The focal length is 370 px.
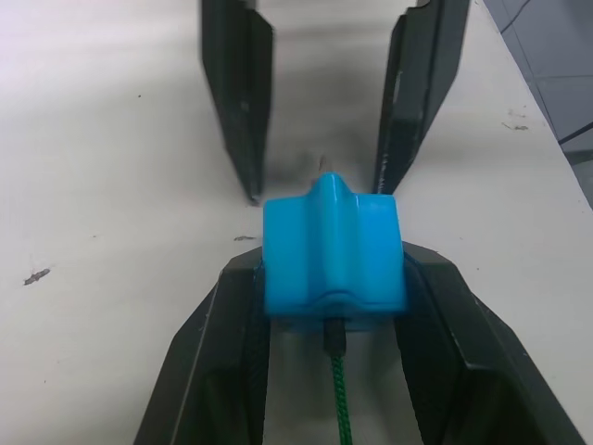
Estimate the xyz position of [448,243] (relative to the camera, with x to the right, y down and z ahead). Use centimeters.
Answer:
(4.4, 0.6, 10.6)

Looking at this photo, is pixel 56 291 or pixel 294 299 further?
pixel 56 291

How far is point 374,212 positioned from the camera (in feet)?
0.277

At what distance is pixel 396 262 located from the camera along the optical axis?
0.080 m

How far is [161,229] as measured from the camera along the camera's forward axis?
0.111 metres

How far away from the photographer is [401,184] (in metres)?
0.114

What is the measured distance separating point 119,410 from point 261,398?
0.042 meters

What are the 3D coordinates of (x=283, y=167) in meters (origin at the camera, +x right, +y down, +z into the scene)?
(-0.004, -0.018, 0.120)

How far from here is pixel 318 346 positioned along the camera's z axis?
9.3 cm

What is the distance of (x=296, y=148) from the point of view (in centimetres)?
12.2

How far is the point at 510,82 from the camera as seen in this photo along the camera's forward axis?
135 mm

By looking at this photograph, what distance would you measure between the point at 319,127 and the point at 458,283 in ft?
0.238

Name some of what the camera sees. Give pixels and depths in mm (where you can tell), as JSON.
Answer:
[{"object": "blue block", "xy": [334, 255], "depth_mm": 74}, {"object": "lace", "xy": [338, 394]}]

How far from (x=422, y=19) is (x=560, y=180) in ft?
0.232

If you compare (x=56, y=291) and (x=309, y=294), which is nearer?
(x=309, y=294)

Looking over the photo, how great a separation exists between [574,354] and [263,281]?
8.2 cm

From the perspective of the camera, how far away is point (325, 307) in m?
0.074
